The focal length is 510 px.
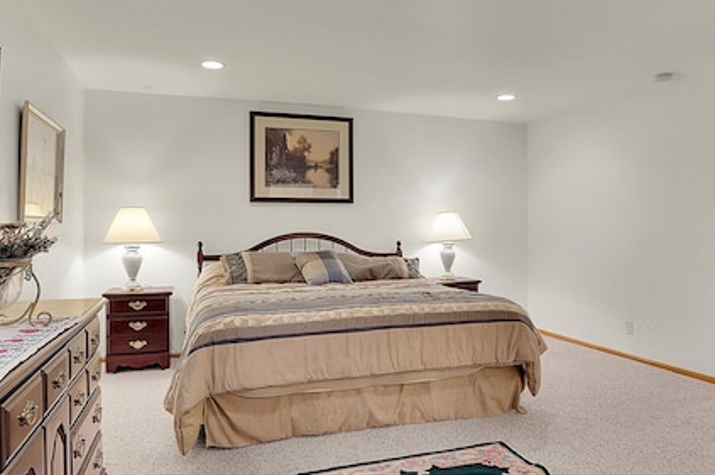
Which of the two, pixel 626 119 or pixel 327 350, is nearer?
pixel 327 350

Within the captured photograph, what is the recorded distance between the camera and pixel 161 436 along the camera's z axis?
2.98 meters

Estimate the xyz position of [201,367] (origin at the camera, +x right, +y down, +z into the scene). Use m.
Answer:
(-0.79, 0.66, 2.65)

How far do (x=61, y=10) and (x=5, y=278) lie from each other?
2.10 meters

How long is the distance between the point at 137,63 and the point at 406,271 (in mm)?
2873

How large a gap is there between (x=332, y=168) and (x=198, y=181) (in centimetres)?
130

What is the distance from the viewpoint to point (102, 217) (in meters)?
4.67

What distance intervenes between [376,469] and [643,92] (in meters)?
3.97

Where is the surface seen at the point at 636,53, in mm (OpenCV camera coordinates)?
(2014, -1329, 3631)

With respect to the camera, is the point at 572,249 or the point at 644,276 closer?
the point at 644,276

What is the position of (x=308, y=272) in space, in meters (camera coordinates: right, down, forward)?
(-0.42, 0.30, 4.43)

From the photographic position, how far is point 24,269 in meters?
1.68

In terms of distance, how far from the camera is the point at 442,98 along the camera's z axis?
495cm

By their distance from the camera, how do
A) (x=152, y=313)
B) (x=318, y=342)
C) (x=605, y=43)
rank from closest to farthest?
(x=318, y=342)
(x=605, y=43)
(x=152, y=313)

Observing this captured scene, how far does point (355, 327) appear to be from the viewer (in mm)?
2924

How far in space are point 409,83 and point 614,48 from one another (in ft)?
5.32

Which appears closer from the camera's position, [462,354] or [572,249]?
[462,354]

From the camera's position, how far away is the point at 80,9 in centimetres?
296

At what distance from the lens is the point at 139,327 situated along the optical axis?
4.30m

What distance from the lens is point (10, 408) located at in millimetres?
1137

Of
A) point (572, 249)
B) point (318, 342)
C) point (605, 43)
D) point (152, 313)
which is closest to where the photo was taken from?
point (318, 342)

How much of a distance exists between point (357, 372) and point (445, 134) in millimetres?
3534

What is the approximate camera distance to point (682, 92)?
4148mm
